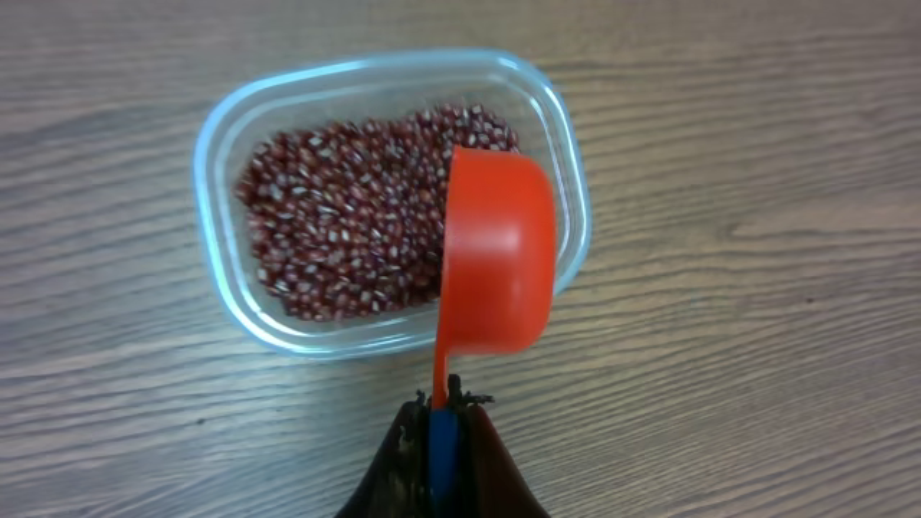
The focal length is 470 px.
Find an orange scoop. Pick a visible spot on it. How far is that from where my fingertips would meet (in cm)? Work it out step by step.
Where the fingertips would meet: pixel (455, 428), depth ≈ 9.5 cm
Orange scoop: pixel (500, 223), depth ≈ 11.0 cm
Forward = object depth - fingertip depth = 11.0 - 9.5 = 1.5 cm
Right of the fingertips ≈ 1.0 cm
Down from the fingertips ≈ -4.3 cm
Straight-line distance = sqrt(forward^2 + right^2 + down^2) = sqrt(1.5^2 + 1.0^2 + (-4.3)^2) = 4.7 cm
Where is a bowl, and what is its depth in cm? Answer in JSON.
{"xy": [379, 85], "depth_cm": 19.8}
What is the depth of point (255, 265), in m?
0.198
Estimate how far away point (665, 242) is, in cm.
29.6
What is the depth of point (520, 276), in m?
0.112
